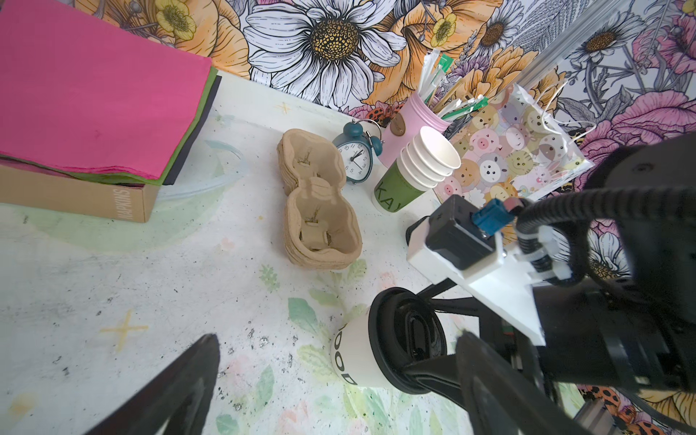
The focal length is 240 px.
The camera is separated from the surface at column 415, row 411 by 32.0 centimetres.
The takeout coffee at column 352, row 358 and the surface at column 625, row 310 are 21.0 centimetres apart.
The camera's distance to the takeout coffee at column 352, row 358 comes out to 25.5 centimetres.
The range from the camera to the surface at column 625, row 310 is 13.5 centimetres.
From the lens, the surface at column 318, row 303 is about 32.8 centimetres away.
